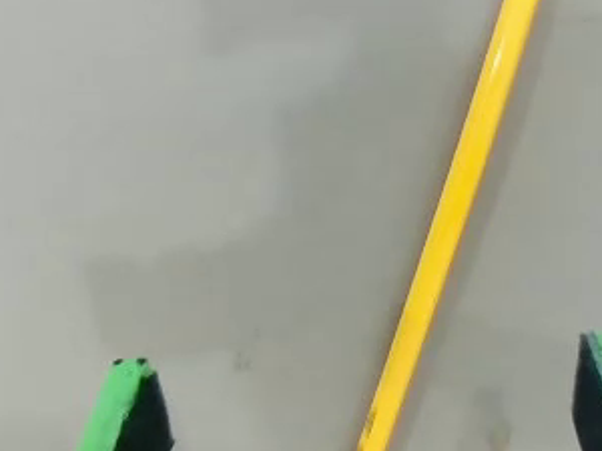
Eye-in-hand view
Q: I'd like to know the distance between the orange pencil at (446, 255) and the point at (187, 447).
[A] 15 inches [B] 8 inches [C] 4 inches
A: [C] 4 inches
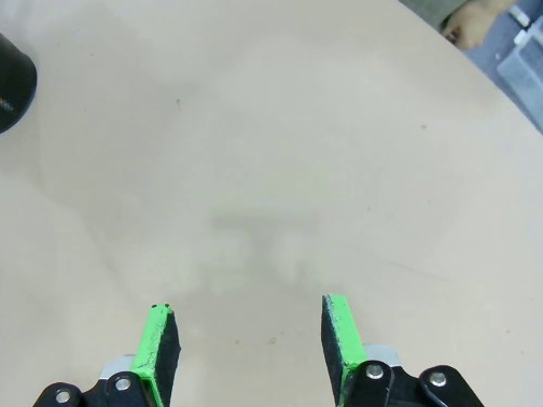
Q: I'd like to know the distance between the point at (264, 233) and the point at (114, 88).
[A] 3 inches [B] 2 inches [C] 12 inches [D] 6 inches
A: [D] 6 inches
